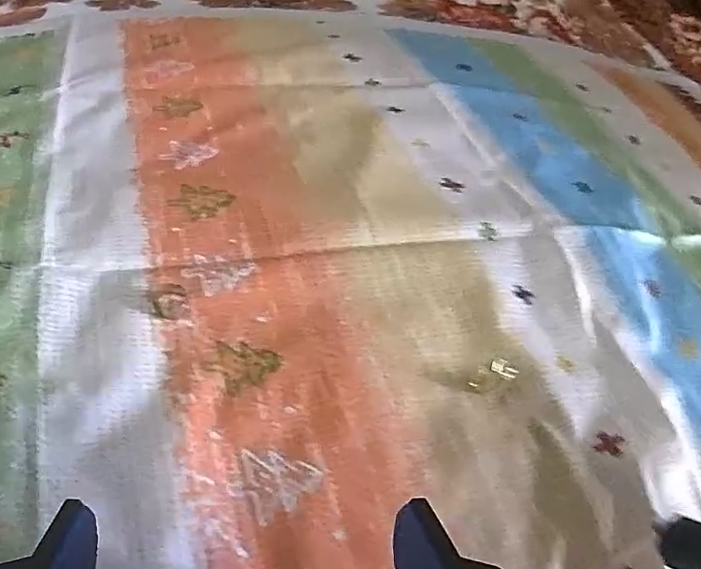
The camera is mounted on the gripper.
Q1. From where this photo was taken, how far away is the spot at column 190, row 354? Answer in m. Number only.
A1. 0.293

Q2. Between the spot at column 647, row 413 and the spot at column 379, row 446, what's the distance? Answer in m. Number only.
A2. 0.180

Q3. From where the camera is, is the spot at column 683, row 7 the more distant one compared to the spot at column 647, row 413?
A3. Yes

